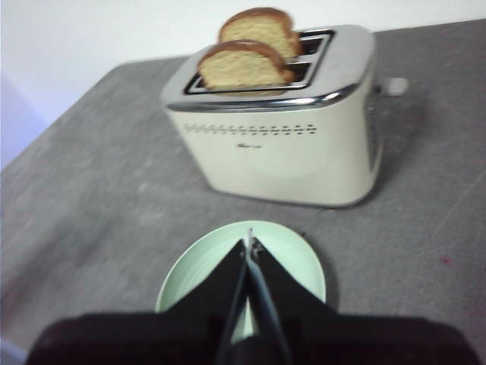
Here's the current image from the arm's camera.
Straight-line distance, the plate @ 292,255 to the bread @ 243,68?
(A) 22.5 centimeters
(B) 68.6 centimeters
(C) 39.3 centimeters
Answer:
A
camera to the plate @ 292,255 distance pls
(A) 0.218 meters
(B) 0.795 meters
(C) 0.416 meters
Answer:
C
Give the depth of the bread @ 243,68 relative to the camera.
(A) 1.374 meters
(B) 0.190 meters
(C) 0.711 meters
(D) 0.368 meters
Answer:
D
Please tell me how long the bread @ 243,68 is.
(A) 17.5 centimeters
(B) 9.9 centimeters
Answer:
B
